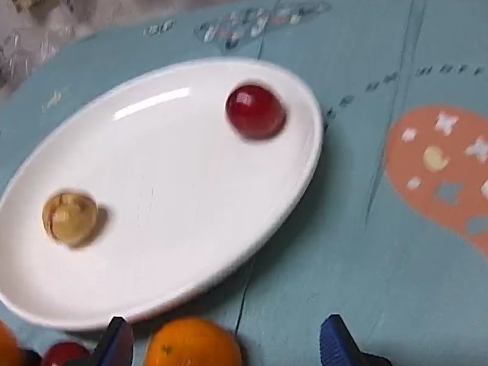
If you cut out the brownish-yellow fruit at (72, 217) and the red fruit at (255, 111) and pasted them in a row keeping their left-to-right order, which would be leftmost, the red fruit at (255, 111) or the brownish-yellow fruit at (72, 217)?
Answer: the brownish-yellow fruit
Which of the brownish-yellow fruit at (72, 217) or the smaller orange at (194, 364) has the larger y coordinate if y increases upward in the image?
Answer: the brownish-yellow fruit
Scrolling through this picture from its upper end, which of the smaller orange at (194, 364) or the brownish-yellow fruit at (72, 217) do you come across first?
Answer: the brownish-yellow fruit
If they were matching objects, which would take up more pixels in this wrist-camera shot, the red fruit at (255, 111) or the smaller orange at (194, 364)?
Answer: the smaller orange
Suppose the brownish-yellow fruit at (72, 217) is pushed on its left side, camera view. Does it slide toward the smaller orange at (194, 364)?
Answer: yes
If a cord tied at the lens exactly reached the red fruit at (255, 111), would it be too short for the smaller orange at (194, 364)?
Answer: no
